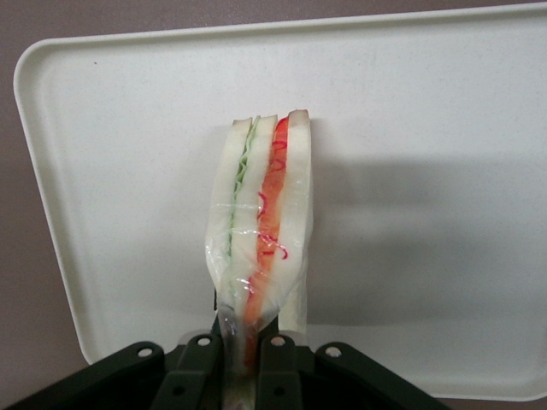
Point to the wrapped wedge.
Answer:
(261, 231)

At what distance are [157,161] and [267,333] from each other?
0.505ft

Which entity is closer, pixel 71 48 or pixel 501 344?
pixel 71 48

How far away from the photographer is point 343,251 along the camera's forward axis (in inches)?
9.27

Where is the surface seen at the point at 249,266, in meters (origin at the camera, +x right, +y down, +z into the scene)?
(-0.011, 0.023, 0.136)

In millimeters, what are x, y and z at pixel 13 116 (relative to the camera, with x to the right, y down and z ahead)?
(-185, -66, 233)

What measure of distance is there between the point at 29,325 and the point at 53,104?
19.4cm

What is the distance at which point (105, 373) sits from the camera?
98 mm

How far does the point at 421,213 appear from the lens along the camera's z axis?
22.1 centimetres

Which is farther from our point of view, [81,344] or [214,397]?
[81,344]

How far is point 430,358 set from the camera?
255 mm

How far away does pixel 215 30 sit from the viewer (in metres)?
0.195

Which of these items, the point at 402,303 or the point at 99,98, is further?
the point at 402,303

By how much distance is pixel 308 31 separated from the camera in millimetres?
195

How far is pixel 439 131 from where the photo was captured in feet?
0.673

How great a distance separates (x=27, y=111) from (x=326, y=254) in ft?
0.744

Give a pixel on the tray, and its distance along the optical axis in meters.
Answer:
(120, 189), 0.240 meters

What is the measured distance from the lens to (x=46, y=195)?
23.8 centimetres

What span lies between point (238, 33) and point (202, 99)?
0.150ft
